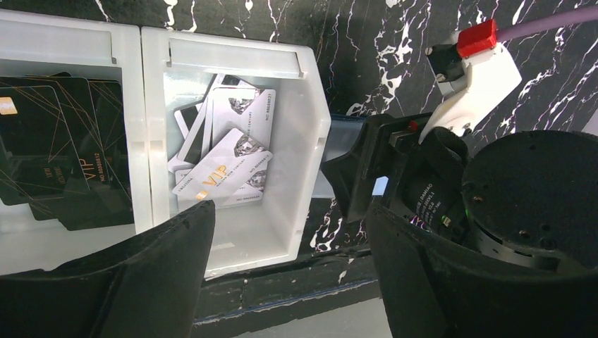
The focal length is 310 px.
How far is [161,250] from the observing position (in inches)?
3.62

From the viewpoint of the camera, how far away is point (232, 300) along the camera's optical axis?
41.3 cm

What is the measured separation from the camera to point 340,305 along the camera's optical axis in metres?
0.531

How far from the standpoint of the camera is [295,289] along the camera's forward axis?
0.458 m

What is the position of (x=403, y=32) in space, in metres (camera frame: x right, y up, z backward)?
(0.108, 0.137, -0.298)

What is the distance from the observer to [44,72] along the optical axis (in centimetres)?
19.5

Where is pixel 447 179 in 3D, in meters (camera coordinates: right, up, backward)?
(0.105, -0.005, -0.208)

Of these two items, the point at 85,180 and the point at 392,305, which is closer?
the point at 392,305

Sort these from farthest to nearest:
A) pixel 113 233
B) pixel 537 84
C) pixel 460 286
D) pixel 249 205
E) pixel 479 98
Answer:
pixel 537 84
pixel 249 205
pixel 113 233
pixel 479 98
pixel 460 286

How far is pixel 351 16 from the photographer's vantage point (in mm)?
268

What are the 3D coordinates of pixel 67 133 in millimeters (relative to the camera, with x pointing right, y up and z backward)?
(-158, 27, -211)

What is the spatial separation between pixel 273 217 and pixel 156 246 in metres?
0.206

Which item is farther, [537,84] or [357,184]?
[537,84]

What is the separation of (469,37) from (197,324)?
0.431 m

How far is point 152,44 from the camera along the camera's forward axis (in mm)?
185

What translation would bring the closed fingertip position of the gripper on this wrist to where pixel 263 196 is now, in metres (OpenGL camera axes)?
(-0.029, -0.008, -0.166)

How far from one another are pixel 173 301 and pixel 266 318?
40.2 centimetres

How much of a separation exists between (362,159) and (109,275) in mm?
197

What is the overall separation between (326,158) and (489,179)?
0.207 metres

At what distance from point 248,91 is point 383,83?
0.490ft

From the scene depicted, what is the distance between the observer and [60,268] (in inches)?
2.77

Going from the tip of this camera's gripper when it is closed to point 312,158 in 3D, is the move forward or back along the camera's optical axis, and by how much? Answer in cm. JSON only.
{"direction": "forward", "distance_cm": 8.2}

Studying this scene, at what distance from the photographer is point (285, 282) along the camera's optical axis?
43.9 cm

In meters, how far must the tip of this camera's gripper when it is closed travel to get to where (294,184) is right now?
0.107

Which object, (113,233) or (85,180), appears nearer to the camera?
(85,180)

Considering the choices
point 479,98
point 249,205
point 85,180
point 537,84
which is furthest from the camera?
point 537,84

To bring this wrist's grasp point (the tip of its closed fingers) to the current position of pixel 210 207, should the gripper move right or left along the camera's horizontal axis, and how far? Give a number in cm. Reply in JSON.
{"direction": "left", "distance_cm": 3.8}
